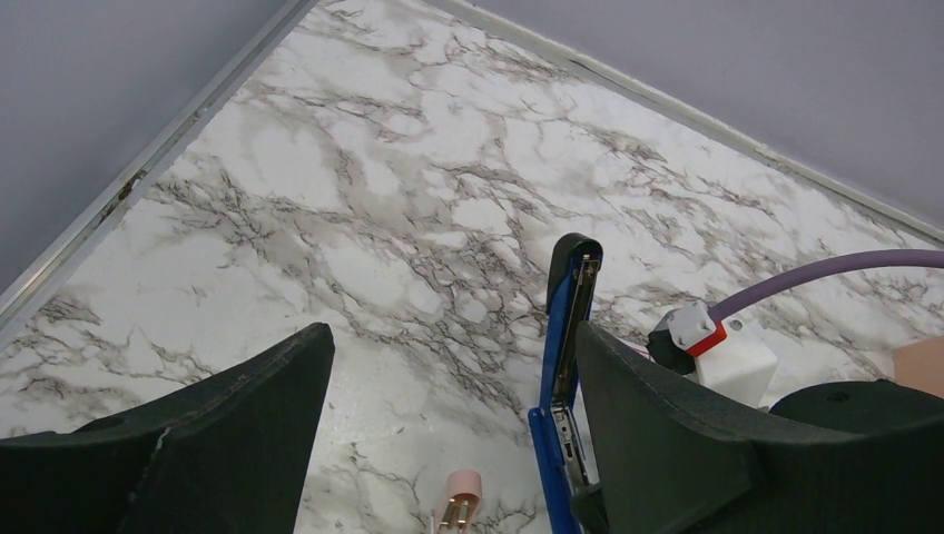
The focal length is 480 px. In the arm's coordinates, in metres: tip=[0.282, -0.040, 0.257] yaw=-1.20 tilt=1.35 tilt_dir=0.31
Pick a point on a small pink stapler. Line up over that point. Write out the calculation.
Small pink stapler: at (460, 500)
Where the gripper would land: (384, 441)
Gap right in the picture ≈ 0.045 m
Gap up in the picture ≈ -0.042 m
Picture right, in the arm's axes = (cos(yaw), sin(yaw)) = (cos(-1.20), sin(-1.20)) = (0.362, -0.932)
Picture up, in the arm's axes = (-sin(yaw), cos(yaw)) = (0.932, 0.362)
Move = gap right · picture right + gap up · picture up = 0.045 · (0.362, -0.932) + (-0.042) · (0.932, 0.362) = (-0.023, -0.057) m
Target = tip + move = (0.282, -0.040) + (-0.023, -0.057) = (0.259, -0.097) m
Distance to move = √((-0.023)² + (-0.057)²) = 0.061 m
Lined up already (within 0.02 m)? 0.061 ≥ 0.02, so no
